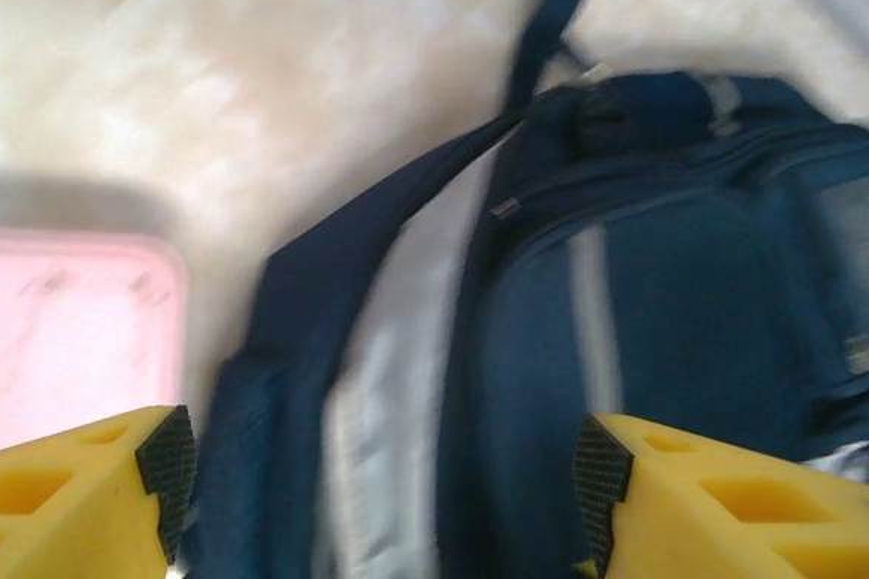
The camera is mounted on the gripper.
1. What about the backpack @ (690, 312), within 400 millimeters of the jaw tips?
yes
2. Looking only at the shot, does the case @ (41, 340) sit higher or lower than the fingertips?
higher
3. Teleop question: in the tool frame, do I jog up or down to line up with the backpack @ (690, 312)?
down
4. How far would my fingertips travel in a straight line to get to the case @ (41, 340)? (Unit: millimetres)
around 150 millimeters
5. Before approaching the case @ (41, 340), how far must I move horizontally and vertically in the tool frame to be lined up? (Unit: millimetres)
left by 114 millimeters; down by 47 millimeters
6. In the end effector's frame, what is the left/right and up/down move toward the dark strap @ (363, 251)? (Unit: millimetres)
left by 9 millimeters; down by 36 millimeters
